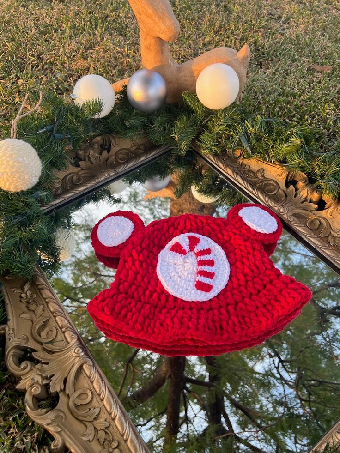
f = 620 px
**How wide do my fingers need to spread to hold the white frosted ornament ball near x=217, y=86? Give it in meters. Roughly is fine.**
approx. 0.08 m

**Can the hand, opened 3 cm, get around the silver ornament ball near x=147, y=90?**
no

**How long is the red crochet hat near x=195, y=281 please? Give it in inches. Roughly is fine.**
approx. 13 in

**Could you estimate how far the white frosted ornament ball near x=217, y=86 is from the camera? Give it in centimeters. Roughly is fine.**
approx. 105 cm

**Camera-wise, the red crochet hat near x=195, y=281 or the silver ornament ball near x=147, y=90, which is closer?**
the red crochet hat

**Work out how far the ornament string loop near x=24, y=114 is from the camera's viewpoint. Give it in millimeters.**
approx. 979 mm

